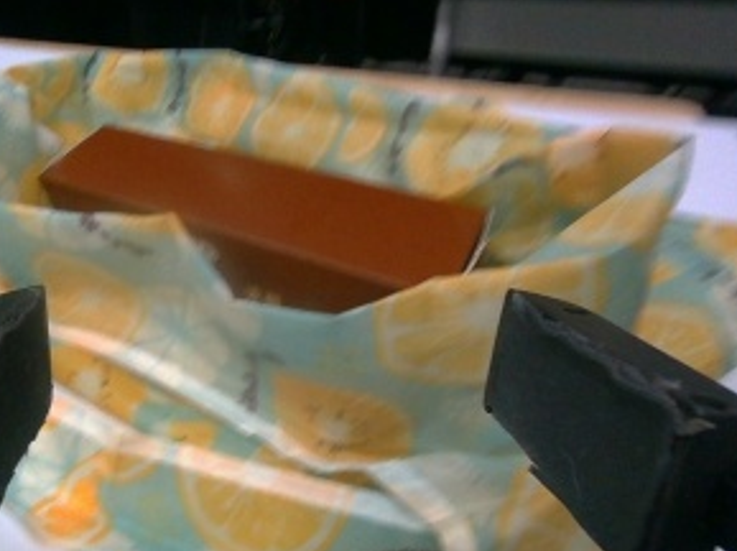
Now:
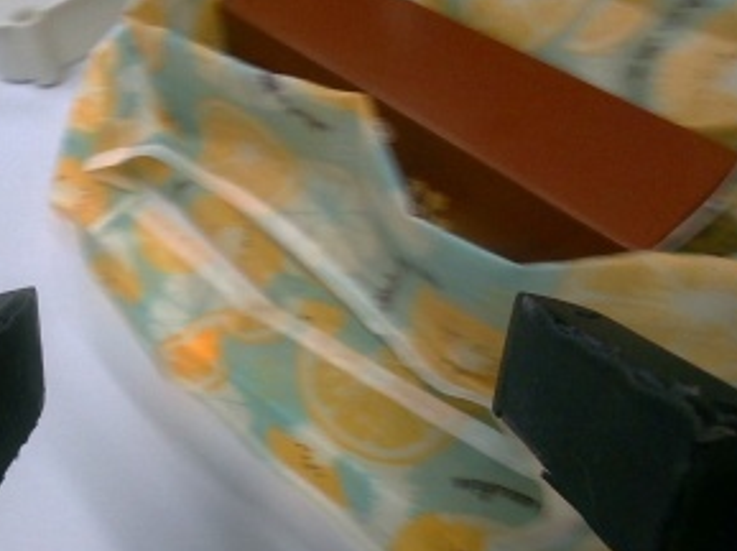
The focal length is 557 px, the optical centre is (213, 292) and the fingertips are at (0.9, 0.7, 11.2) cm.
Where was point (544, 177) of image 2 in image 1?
[347, 254]
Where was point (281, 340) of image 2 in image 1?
[159, 469]
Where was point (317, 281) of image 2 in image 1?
[181, 401]
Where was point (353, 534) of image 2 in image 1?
out of view
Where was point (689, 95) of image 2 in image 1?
[435, 175]
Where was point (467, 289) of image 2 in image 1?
[305, 356]
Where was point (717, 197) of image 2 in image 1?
[483, 242]
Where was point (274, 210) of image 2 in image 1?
[126, 344]
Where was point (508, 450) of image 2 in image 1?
[399, 510]
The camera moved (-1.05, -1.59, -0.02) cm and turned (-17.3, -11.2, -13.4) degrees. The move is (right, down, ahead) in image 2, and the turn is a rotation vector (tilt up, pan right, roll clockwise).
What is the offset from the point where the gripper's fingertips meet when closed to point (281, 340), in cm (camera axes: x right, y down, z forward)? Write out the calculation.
Same point in image 1: (159, 469)
Lens distortion: small
Corrected for the turn = (159, 469) rotated by (17.3, 11.2, 13.4) degrees = (250, 292)
Parallax in y = 292 − 340 = -48 px
Pixels from centre = 292 − 292 = 0 px
Depth = (focal length × move down − pixels from centre × move ahead) ÷ parallax = (557 × (-1.59) − 0 × (-0.02)) ÷ (-48) = (-885.63 − 0) ÷ (-48) = -885.63 ÷ (-48) = 18.5 cm
Right of the camera = (x − centre x) × depth ÷ focal length = (281 − 213) × 18.5 ÷ 557 = 2.3 cm
Down from the camera = (y − centre y) × depth ÷ focal length = (340 − 292) × 18.5 ÷ 557 = 1.6 cm
From the fingertips = (right, down, depth) − fingertips = (2.3, 1.6, 18.5) − (0.9, 0.7, 11.2) = (1.4, 0.9, 7.3) cm
Would closing now pinch that exact spot? no
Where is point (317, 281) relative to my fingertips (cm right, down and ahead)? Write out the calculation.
Same point in image 1: (181, 401)
Lens distortion: small
Corrected for the turn = (181, 401) rotated by (17.3, 11.2, 13.4) degrees = (285, 235)
Parallax in y = 235 − 281 = -46 px
Pixels from centre = 235 − 292 = -57 px
Depth = (focal length × move down − pixels from centre × move ahead) ÷ parallax = (557 × (-1.59) − (-57) × (-0.02)) ÷ (-46) = (-885.63 − 1.14) ÷ (-46) = -886.77 ÷ (-46) = 19.3 cm
Right of the camera = (x − centre x) × depth ÷ focal length = (317 − 213) × 19.3 ÷ 557 = 3.6 cm
Down from the camera = (y − centre y) × depth ÷ focal length = (281 − 292) × 19.3 ÷ 557 = -0.4 cm
From the fingertips = (right, down, depth) − fingertips = (3.6, -0.4, 19.3) − (0.9, 0.7, 11.2) = (2.7, -1.1, 8.1) cm
Would closing now pinch that exact spot? no
